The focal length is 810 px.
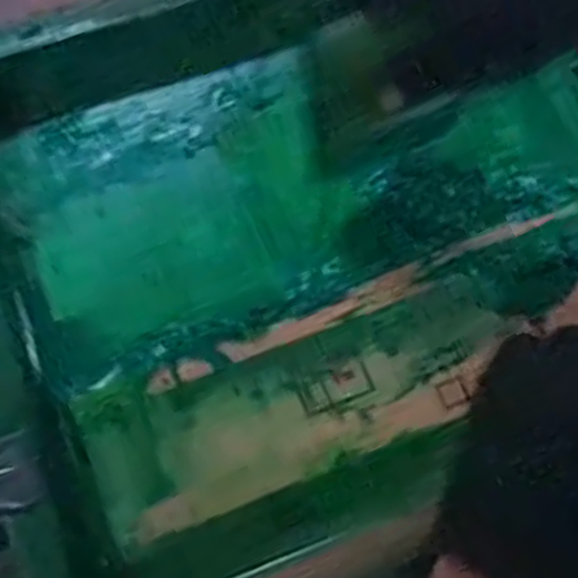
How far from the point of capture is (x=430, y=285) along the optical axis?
487 millimetres

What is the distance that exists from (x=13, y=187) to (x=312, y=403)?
22.9cm

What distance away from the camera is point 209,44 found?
547 millimetres

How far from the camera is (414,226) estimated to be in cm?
50.3

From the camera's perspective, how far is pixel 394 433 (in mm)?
453

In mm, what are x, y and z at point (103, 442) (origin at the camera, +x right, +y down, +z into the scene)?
(-101, 84, 457)

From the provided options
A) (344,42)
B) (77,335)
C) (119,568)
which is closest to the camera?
(119,568)

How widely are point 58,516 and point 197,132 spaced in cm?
24.8

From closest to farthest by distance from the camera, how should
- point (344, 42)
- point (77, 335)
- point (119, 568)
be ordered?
1. point (119, 568)
2. point (77, 335)
3. point (344, 42)

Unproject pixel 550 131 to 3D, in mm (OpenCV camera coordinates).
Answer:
(171, -103, 513)

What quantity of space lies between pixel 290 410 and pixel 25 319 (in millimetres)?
165

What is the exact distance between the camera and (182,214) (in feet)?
1.692

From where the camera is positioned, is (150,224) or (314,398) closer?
(314,398)

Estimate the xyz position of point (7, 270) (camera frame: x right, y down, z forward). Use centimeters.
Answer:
(-16.5, -1.1, 49.9)

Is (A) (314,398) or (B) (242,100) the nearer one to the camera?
(A) (314,398)

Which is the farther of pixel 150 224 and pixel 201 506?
pixel 150 224

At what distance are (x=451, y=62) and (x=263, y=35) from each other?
127 millimetres

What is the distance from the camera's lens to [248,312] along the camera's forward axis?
48.4cm

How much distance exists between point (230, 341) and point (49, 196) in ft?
0.486

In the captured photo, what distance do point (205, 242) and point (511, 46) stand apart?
0.244 metres

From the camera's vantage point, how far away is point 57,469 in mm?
452

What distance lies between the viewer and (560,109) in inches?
20.28

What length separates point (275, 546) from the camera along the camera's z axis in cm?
42.9
